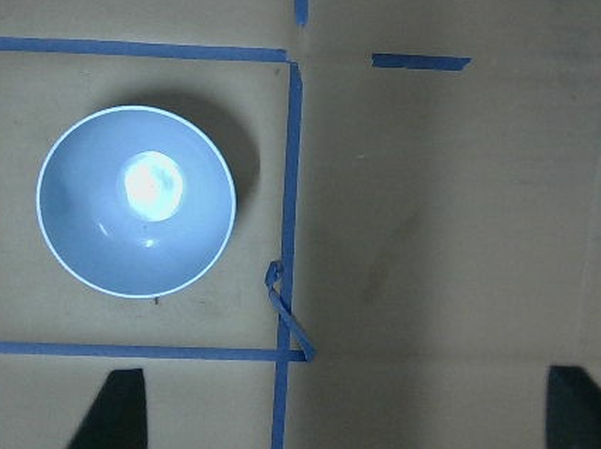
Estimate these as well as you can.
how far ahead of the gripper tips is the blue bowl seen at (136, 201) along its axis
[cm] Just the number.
33.5

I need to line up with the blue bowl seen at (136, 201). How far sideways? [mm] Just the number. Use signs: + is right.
-136

